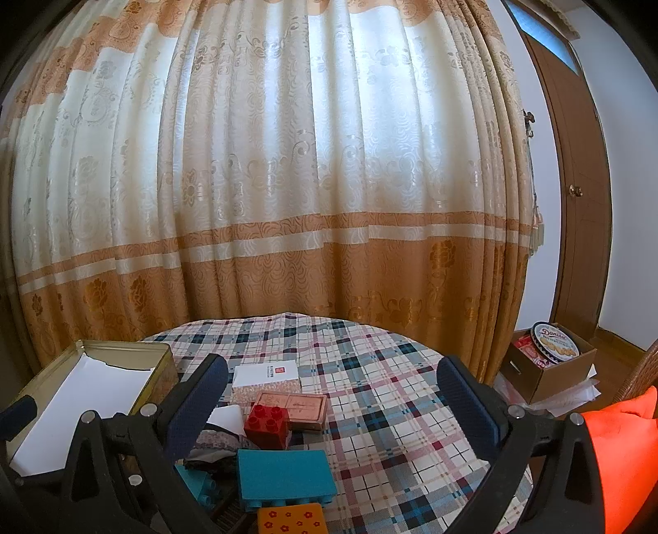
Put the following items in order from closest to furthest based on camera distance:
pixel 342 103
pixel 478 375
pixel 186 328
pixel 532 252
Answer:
pixel 186 328 < pixel 342 103 < pixel 478 375 < pixel 532 252

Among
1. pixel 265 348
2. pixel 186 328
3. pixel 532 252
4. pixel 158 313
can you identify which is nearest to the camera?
pixel 265 348

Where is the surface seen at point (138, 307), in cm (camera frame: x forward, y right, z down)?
(46.3, -45.1, 5.7)

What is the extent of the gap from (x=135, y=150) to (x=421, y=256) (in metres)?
0.750

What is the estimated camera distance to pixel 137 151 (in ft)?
1.317

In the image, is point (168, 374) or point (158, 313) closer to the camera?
point (168, 374)

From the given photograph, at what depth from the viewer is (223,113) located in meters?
0.403

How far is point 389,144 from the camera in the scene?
1.716 ft

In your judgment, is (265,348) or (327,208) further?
(327,208)

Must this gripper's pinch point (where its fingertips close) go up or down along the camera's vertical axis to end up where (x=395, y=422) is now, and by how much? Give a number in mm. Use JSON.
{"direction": "down", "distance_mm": 96}

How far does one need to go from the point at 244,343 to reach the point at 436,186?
1.896 ft

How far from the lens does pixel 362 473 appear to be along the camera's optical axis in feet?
0.519

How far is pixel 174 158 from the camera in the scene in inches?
17.00

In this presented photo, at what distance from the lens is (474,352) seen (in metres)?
0.624

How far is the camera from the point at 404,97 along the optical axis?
0.483m

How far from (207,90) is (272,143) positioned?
218 millimetres

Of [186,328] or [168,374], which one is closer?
[168,374]

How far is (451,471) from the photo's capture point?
0.141m

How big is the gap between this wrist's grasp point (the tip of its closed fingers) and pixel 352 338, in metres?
0.252

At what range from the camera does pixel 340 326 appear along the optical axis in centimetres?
41.5

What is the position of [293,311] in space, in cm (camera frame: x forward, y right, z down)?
(51.4, -7.8, 5.9)

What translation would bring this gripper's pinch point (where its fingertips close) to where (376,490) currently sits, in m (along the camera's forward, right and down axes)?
(0.011, 0.032, 0.119)

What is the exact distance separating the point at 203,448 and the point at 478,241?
64.8cm

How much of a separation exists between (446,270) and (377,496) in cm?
61.9

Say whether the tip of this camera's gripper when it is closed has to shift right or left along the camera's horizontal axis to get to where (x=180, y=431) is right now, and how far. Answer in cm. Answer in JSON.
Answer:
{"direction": "left", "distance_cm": 4.9}

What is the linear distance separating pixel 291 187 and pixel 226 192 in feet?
0.439

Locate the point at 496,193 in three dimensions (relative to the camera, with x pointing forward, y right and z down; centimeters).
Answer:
(52.2, 42.6, -23.2)
